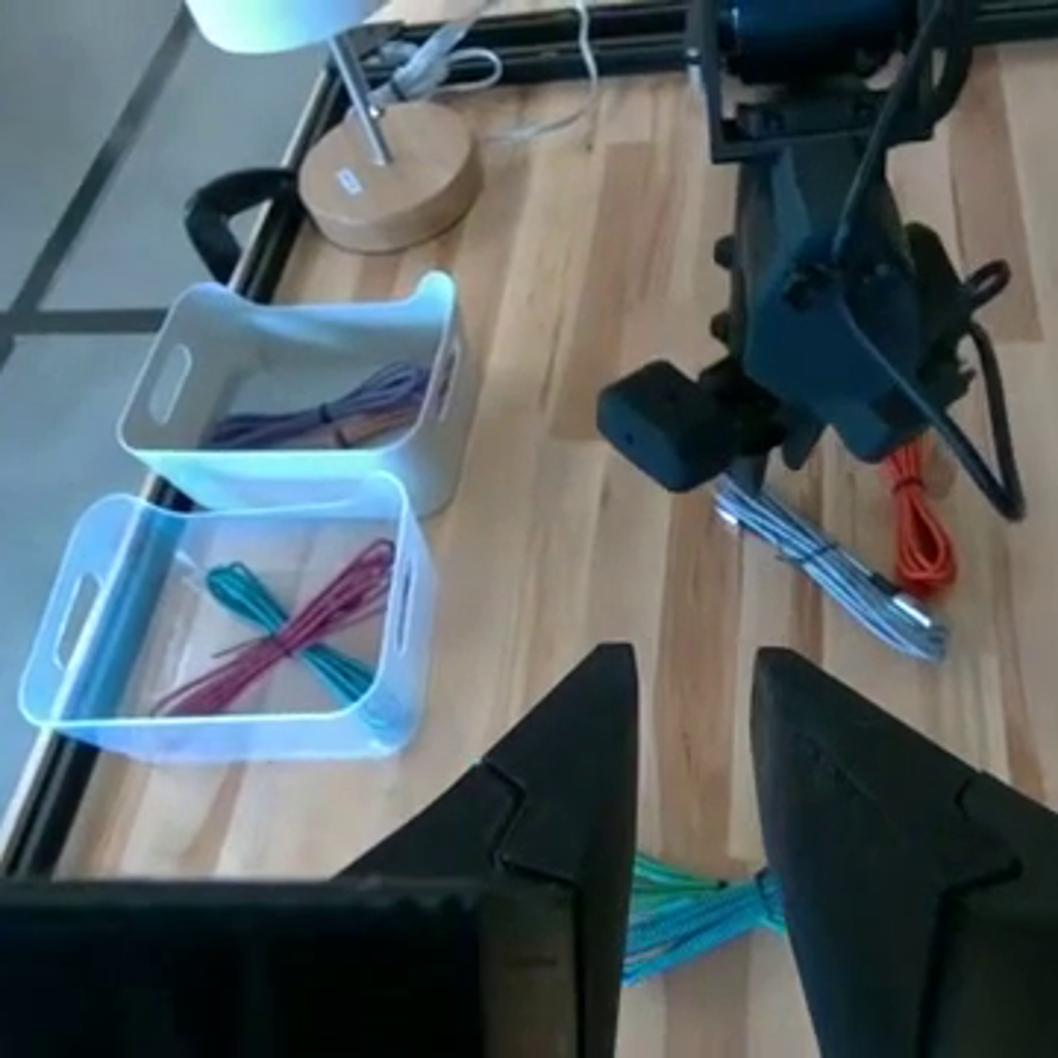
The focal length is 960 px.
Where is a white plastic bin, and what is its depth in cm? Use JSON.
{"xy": [136, 630], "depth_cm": 56.5}
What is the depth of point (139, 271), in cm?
216.1
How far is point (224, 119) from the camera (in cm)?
244.2
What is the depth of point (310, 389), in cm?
65.7
